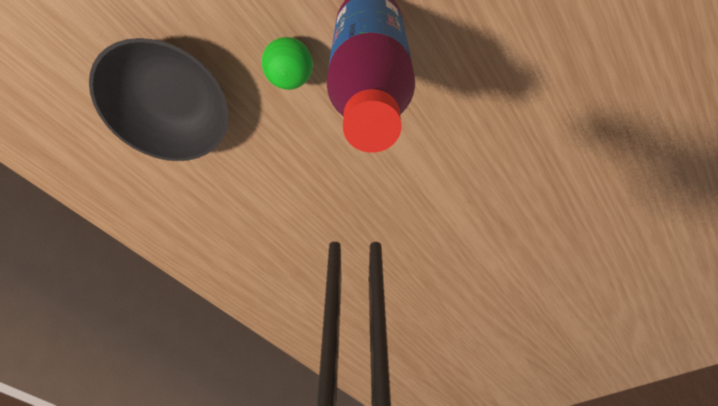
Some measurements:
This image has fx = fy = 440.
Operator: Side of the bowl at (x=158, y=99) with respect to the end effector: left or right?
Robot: left
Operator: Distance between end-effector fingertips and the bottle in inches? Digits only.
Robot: 4.6
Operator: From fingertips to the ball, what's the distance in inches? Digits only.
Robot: 8.5
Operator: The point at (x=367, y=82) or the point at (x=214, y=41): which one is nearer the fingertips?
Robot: point at (x=367, y=82)
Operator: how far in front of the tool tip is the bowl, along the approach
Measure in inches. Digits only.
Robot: 9.7
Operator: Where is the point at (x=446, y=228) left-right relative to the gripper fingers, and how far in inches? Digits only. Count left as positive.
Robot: -3.9
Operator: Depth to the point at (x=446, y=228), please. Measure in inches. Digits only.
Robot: 19.2
